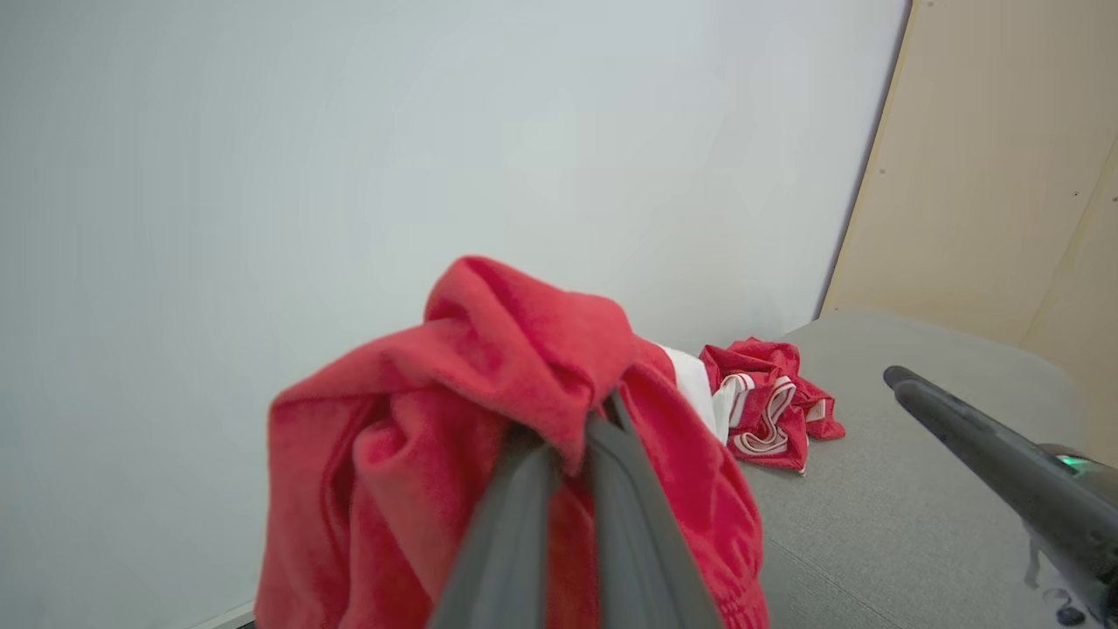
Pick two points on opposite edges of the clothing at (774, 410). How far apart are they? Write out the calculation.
Physical span ~ 17.5 cm
Opposite edges: (748, 339), (797, 470)
Apparent span = sqrt((797 - 748)**2 + (470 - 339)**2) = 140 px
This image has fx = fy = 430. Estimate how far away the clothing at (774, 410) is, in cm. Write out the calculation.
Depth = focal length * physical span / apparent span = 430 * 17.5 / 140 = 53.8 cm
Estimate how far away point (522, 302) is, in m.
0.086
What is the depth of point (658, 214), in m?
0.841
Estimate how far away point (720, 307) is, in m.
1.122
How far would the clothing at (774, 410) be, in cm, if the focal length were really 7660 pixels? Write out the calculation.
Depth = focal length * physical span / apparent span = 7660 * 17.5 / 140 = 957.5 cm
